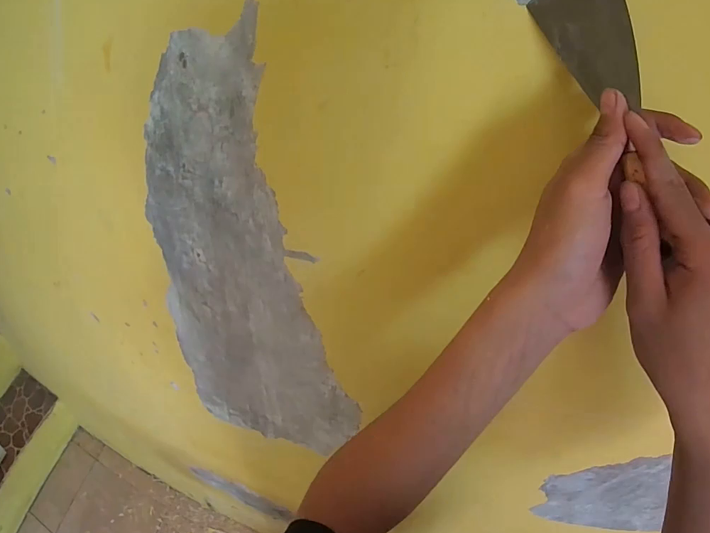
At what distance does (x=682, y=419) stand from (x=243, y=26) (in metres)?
0.40

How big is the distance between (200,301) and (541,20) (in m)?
0.48

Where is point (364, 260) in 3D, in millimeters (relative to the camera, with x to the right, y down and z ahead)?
(8, -5, 385)

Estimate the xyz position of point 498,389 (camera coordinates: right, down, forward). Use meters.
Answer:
(0.082, 0.072, 0.235)

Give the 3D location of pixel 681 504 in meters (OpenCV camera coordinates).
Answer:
(0.221, 0.171, 0.208)

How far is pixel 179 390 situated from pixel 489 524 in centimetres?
62.4

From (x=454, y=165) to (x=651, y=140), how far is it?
15.3cm

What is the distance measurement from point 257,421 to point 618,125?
0.67 metres

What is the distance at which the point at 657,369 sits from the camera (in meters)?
0.18

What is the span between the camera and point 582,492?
1.685 ft

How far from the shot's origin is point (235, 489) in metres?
1.03

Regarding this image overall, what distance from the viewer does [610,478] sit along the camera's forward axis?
0.47 metres

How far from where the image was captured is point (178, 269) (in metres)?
0.51

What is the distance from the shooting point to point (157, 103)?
0.37m

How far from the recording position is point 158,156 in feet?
1.35

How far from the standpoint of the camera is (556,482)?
51.7 cm

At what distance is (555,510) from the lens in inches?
22.44
